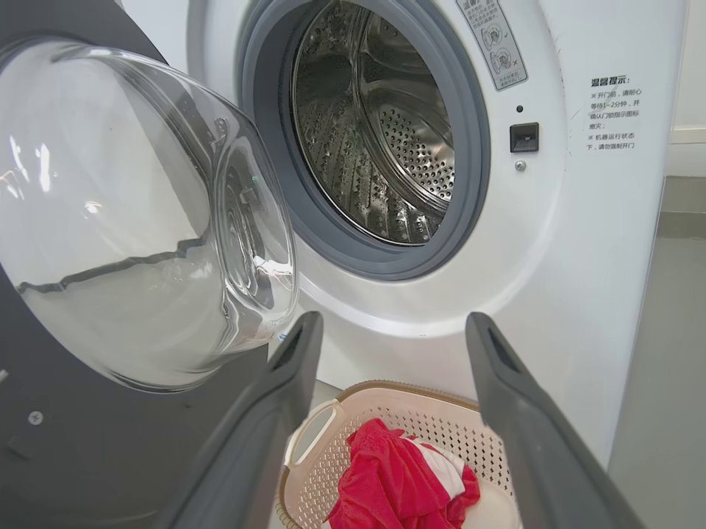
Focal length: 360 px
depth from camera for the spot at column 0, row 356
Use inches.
6.6 in
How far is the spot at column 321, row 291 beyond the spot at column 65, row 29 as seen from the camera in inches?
11.2 in
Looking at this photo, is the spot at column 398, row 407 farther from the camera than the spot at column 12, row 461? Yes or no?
yes
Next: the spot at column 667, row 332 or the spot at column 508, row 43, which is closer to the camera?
the spot at column 508, row 43
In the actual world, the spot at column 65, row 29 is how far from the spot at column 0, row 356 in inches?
8.8 in
